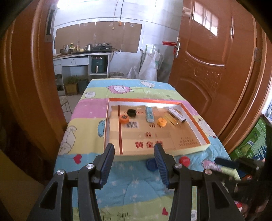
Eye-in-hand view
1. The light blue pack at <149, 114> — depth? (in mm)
337 millimetres
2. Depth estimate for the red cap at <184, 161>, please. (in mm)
223 millimetres
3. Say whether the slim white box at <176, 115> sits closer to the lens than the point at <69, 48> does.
yes
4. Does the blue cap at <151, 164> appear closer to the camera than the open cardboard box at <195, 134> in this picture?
yes
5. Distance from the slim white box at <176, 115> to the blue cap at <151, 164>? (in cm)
22.9 centimetres
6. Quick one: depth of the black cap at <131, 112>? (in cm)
35.4 centimetres
